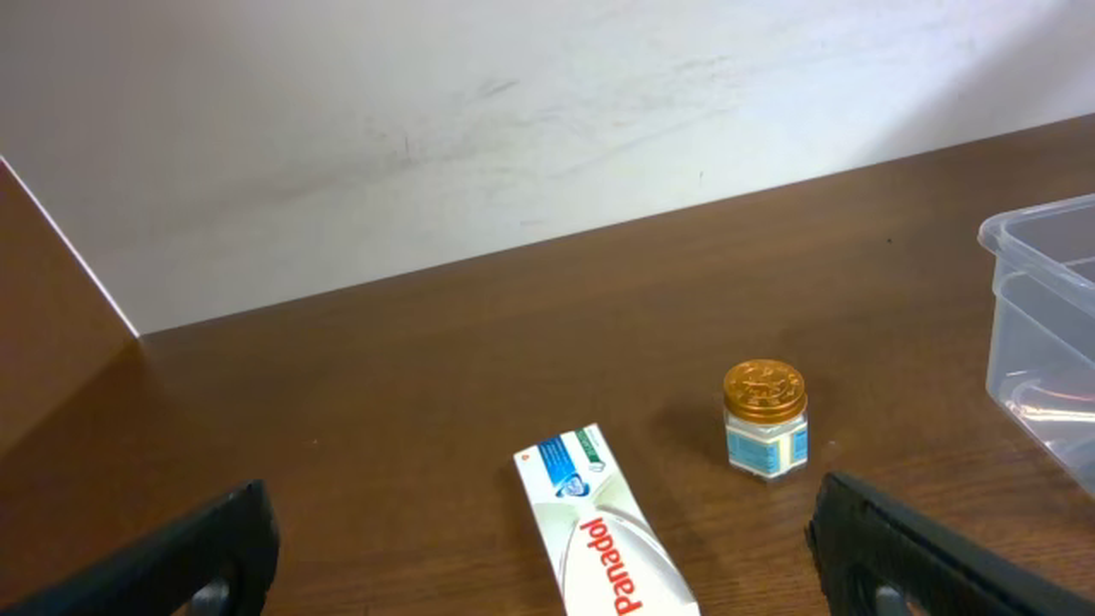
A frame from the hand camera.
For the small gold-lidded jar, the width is 1.5 inches.
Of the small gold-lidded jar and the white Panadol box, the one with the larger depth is the small gold-lidded jar.
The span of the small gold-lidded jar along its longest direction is 2.4 inches.
